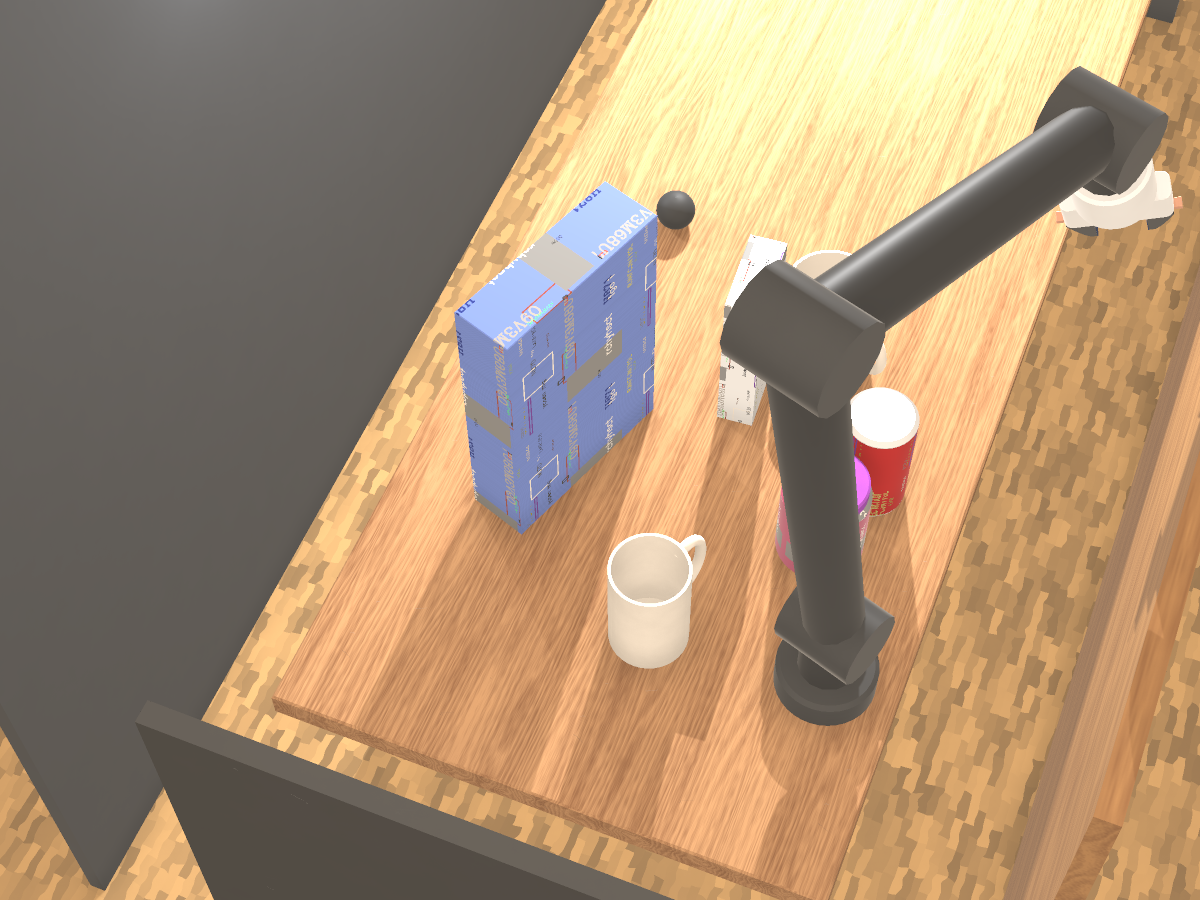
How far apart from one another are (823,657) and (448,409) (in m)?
0.480

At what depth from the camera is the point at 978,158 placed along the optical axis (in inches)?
84.85

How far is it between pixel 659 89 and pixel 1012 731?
3.171 feet

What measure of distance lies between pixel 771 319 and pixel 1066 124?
0.387 metres

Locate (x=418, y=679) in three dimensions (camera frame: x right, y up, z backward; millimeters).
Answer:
(-161, -203, -1822)

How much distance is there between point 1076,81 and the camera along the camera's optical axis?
5.052 feet

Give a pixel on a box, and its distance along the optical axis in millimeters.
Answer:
[560,355], 1749 millimeters

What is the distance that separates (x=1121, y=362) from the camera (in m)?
2.938

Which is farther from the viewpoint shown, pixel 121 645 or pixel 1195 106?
pixel 1195 106

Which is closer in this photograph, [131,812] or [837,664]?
[837,664]

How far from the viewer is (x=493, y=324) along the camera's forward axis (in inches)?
66.10

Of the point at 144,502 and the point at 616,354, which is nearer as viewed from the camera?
the point at 616,354

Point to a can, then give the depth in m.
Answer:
(885, 442), 1.811 m

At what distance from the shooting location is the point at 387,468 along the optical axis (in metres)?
2.848

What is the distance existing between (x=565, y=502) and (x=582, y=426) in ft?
0.292

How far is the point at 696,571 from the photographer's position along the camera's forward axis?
183.7cm

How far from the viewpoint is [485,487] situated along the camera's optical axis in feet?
6.197

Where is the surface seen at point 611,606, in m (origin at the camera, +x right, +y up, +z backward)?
(0.010, -0.135, -1.776)

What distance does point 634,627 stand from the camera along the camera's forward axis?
1768 millimetres
